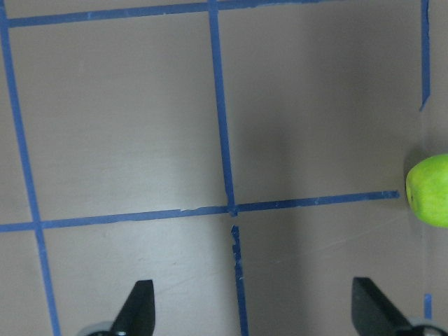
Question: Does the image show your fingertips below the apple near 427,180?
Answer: Yes

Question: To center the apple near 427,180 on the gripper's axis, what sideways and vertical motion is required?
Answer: Right by 211 mm, up by 22 mm

